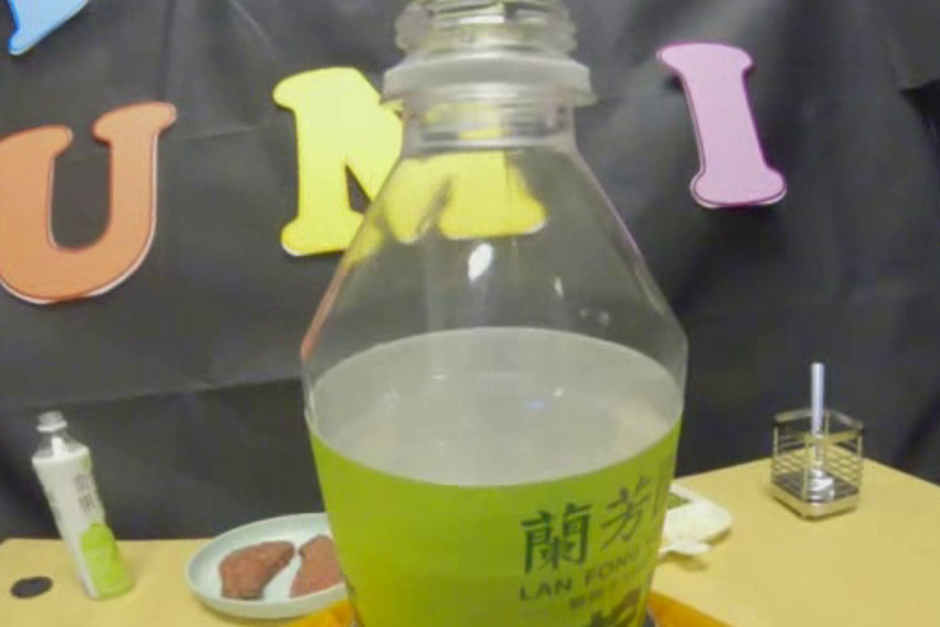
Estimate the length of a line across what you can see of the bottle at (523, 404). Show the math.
Real size ≈ 5.6 cm
Opposite edges: (302, 374), (677, 426)
Size in the image = √((677 − 302)² + (426 − 374)²) = 379 px
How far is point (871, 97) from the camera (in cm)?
79.3
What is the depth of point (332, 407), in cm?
8.2
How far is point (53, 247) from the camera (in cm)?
58.2
